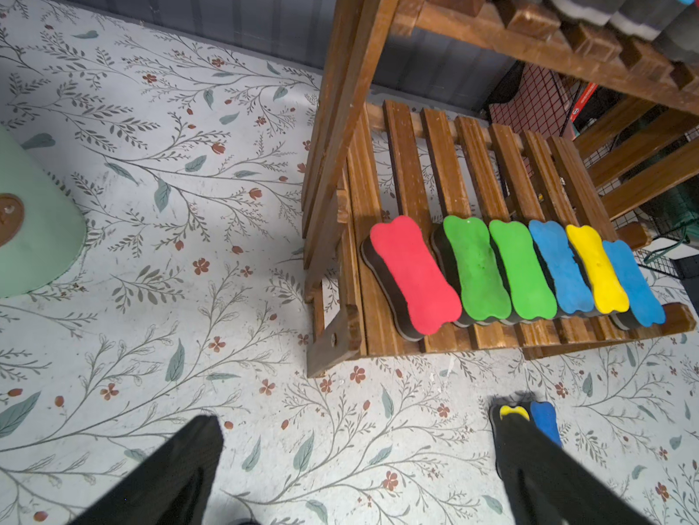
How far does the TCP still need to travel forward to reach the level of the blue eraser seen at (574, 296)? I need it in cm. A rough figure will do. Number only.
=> 11
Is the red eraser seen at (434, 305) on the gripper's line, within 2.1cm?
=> No
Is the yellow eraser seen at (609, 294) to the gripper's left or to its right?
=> right
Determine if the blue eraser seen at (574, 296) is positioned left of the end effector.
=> No
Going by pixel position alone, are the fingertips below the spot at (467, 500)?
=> No
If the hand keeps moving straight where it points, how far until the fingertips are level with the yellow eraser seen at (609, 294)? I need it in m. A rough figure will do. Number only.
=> 0.12
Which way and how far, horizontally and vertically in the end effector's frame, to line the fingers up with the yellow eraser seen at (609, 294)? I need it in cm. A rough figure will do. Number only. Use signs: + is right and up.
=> 19, -3
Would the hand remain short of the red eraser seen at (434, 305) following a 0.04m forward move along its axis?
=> Yes
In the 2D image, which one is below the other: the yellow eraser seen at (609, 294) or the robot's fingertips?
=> The robot's fingertips
